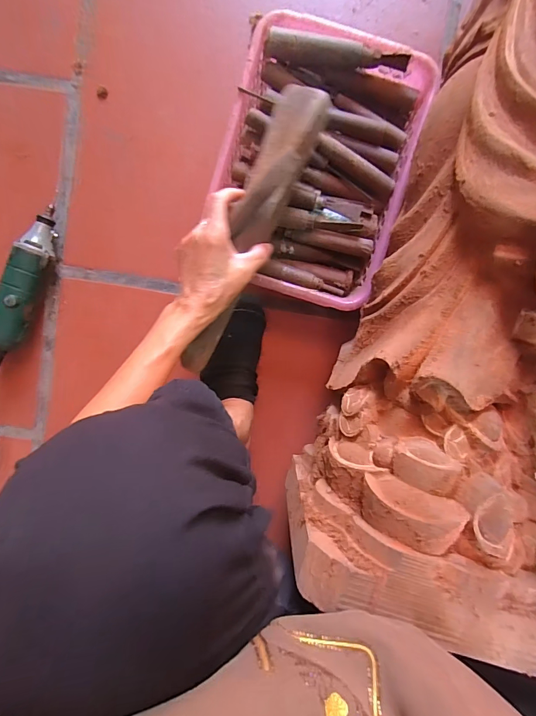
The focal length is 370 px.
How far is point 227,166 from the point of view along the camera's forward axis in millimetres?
467

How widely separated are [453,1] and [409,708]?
775 mm

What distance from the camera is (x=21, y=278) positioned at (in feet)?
1.664

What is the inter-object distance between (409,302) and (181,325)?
22.3cm

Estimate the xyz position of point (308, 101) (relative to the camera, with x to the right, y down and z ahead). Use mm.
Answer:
(43, -273, 395)

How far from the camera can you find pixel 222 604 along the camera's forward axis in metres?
0.148

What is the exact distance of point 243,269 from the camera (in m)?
0.400

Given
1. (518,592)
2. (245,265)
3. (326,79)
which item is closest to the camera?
(518,592)

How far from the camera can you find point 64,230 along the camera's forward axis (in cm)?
55.0

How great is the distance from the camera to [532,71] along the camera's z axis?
0.286 m

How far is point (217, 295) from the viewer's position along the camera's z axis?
0.386 metres

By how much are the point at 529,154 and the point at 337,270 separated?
24.3cm

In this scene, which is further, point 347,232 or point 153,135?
point 153,135

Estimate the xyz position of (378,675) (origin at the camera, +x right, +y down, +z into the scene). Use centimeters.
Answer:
(6.1, 17.5, 20.5)

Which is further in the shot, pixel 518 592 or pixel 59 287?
pixel 59 287

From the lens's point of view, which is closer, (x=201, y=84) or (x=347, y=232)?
(x=347, y=232)

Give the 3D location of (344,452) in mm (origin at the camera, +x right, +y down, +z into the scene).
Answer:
(72, 89, 350)

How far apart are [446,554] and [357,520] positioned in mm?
70

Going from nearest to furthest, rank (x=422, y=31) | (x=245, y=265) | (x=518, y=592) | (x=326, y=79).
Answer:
(x=518, y=592)
(x=245, y=265)
(x=326, y=79)
(x=422, y=31)

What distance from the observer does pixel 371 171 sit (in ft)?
1.525

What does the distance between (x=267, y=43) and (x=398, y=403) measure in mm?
449

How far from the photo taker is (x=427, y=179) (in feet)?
1.218

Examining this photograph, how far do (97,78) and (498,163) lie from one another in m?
0.554
